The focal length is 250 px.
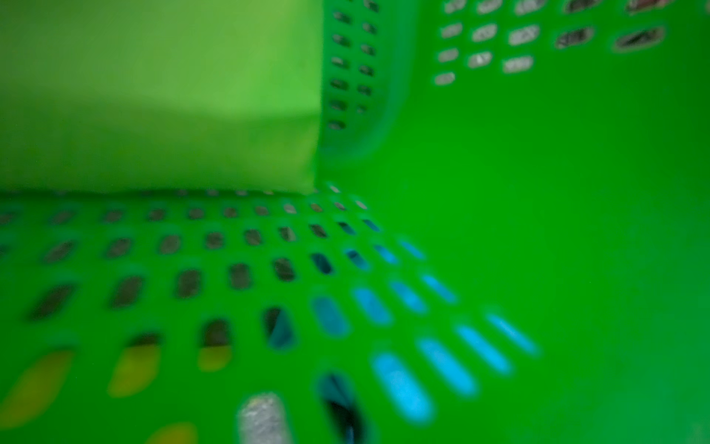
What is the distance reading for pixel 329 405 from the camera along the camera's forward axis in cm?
7.0
